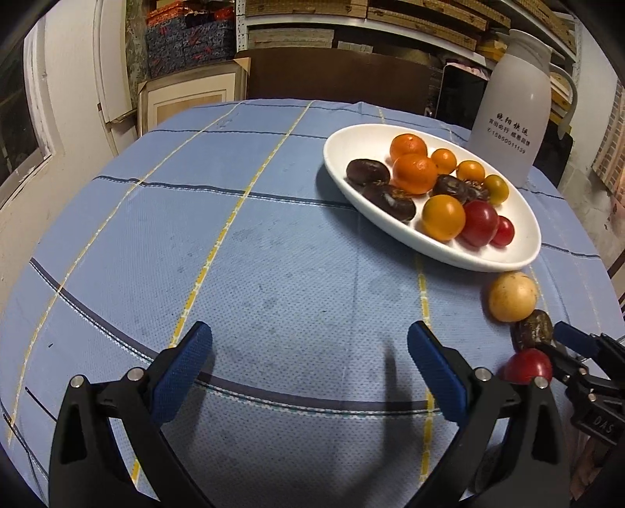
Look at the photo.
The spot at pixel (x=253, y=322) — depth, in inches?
Around 5.5 inches.
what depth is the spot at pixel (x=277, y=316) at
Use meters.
Around 0.145 meters.
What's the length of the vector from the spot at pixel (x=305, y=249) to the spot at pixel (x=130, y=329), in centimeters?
Around 14.3 centimeters.
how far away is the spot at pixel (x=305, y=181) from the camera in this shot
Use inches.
Around 9.5 inches.
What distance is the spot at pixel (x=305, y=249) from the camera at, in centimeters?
Around 18.0 centimeters.
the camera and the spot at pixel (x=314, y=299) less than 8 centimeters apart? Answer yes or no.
No.
